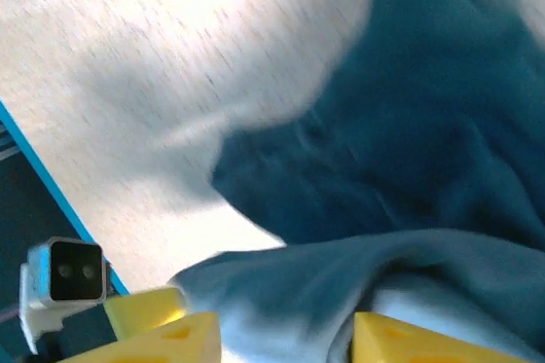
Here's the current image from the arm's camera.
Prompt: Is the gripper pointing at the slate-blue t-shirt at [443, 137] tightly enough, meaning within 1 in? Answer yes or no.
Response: No.

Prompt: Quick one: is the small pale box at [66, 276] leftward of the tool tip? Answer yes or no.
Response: Yes.

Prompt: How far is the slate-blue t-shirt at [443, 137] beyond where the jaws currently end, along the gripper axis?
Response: 9.9 cm.

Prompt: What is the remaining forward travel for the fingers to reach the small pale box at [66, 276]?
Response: 14.0 cm.

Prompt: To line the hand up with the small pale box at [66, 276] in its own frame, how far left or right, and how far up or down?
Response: Left by 14.3 cm, down by 10.0 cm.

